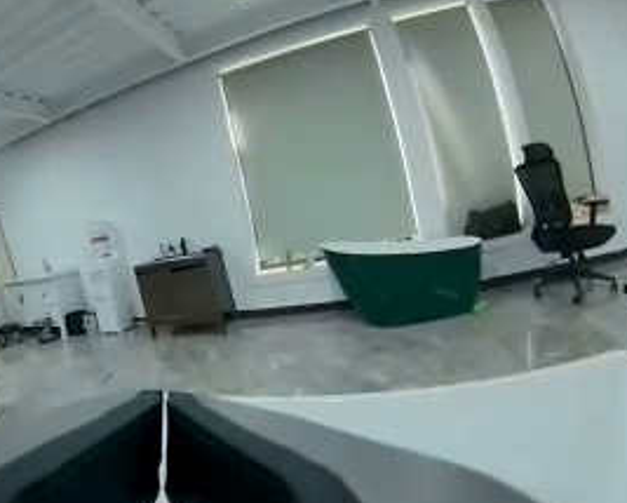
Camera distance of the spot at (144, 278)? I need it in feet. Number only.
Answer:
10.4
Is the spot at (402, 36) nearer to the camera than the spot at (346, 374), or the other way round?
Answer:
spot at (346, 374)
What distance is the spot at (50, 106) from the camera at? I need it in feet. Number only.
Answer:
10.4
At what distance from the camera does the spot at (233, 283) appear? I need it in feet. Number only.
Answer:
12.2
